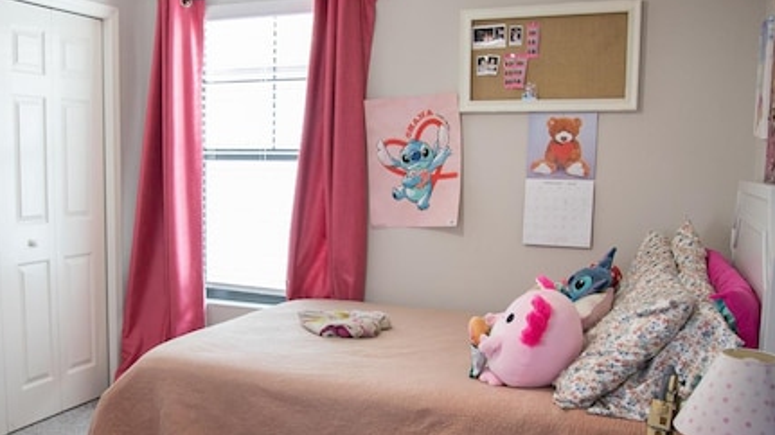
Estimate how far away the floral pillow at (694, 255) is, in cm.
255.5
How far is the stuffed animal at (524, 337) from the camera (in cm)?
225.2
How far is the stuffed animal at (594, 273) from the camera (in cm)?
274.7
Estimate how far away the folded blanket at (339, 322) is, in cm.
306.2
